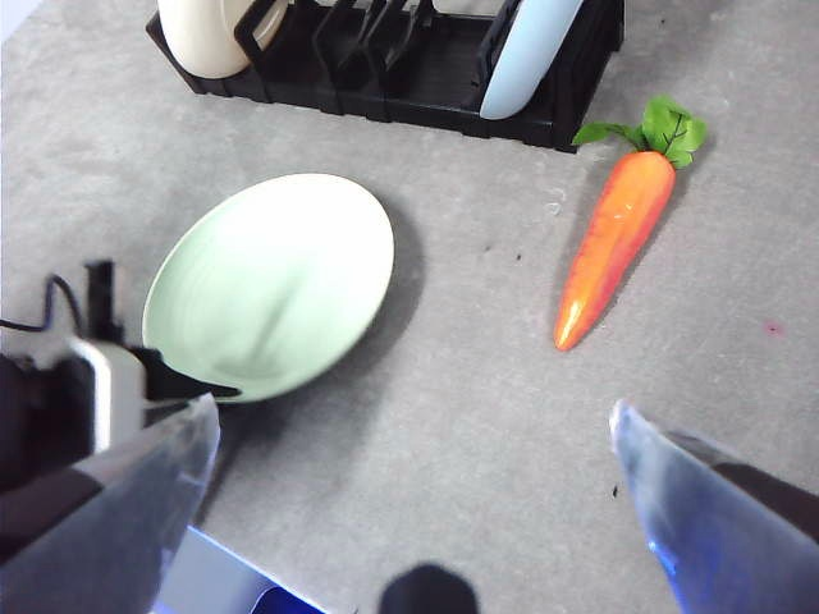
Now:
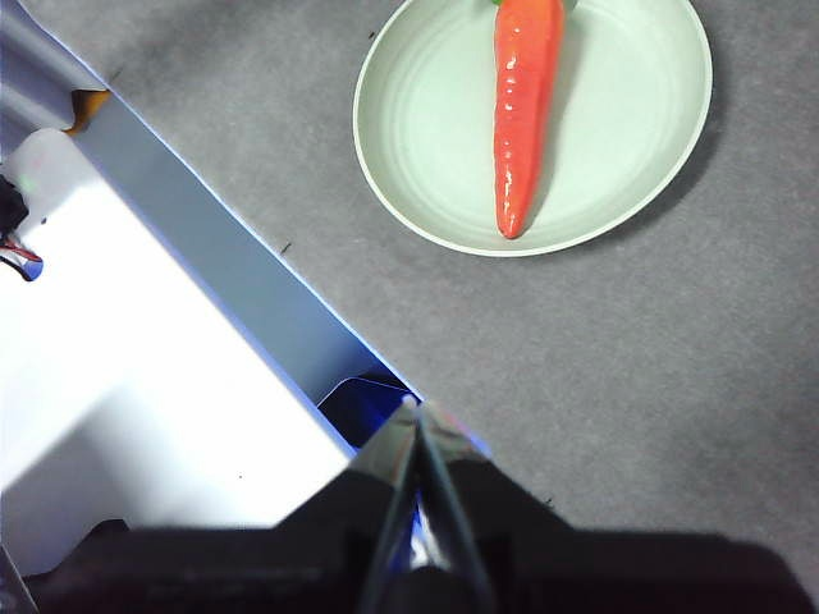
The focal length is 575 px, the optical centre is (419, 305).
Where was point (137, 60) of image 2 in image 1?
out of view
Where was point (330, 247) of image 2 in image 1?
hidden
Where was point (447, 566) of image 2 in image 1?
on the gripper
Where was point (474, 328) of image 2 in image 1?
[274, 478]
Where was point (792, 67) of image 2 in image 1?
[455, 222]
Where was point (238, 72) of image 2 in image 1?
[58, 327]
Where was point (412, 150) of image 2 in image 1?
[204, 349]
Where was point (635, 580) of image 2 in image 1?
on the gripper
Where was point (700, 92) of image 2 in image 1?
[390, 256]
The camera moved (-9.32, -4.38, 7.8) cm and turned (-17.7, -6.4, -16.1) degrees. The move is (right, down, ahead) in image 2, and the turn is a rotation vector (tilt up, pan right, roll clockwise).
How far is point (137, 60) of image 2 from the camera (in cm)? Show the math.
Same point in image 1: out of view, so can't triangulate
Estimated depth ≈ 44.0 cm
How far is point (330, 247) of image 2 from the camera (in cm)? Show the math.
Same point in image 1: hidden, so can't triangulate
Estimated depth ≈ 35.9 cm
